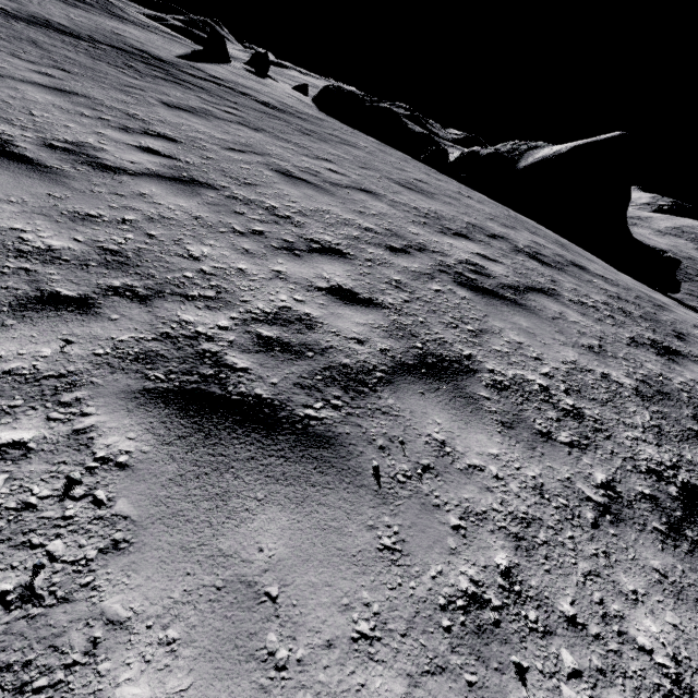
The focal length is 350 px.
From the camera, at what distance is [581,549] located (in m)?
2.02

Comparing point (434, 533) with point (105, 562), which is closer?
point (105, 562)

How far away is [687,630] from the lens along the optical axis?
1826 millimetres

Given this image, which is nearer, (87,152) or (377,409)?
(377,409)

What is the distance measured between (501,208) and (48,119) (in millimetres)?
13193

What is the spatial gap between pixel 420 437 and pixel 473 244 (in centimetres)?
582

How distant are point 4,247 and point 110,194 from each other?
1503 mm

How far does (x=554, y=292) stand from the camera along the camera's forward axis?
6168 mm

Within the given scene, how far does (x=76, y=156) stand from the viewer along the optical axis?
4188 mm

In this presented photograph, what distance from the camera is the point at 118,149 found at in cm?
480

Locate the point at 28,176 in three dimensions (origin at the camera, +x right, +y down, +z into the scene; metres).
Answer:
(-3.14, -1.70, 3.43)

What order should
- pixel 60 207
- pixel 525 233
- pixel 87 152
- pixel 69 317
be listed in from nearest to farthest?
pixel 69 317, pixel 60 207, pixel 87 152, pixel 525 233

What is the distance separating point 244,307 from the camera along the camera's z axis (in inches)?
112

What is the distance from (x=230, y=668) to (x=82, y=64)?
1252 centimetres

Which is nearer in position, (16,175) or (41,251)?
(41,251)

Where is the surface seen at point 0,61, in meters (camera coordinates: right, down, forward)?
(-6.47, -5.34, 6.48)

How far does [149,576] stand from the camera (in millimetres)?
1294

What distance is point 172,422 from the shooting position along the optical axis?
1.82 m

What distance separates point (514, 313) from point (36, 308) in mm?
4839

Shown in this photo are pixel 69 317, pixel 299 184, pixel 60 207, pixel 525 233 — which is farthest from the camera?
pixel 525 233

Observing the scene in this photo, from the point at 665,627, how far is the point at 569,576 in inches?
20.3

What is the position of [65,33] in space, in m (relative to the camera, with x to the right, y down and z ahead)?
(-9.26, -10.33, 11.41)

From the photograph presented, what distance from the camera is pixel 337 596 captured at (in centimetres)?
144
